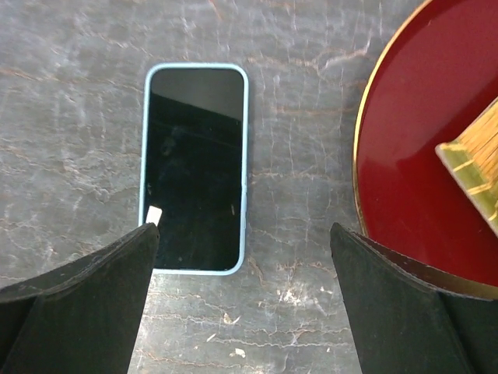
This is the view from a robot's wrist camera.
Question: How far must the end effector move forward until its tips are level with the red plate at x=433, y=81? Measure in meters.
Answer: Close to 0.118 meters.

Question: How far must the end effector move forward until its tips are level with the phone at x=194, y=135? Measure in meters.
Answer: Close to 0.089 meters.

Question: Relative to the gripper, is the phone on the left?
Answer: Yes.

Question: Right or left: which way to slide the gripper toward the red plate?
Answer: Right, judging by the image.

